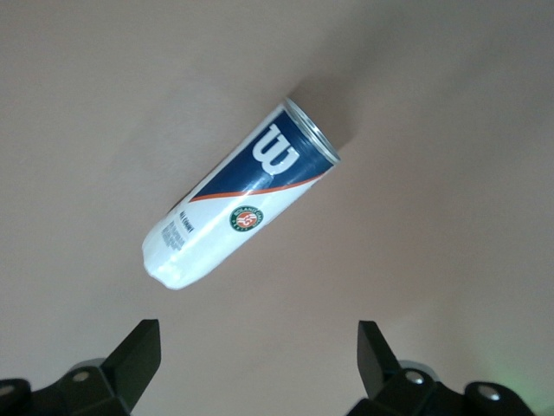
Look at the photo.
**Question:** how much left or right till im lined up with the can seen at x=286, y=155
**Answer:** right 0.015 meters

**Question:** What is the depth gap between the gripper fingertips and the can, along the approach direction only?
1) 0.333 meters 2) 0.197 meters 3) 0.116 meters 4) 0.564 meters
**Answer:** 3

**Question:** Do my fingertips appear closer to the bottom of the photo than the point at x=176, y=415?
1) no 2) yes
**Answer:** 1

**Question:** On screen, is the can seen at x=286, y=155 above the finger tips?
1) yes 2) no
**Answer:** 1

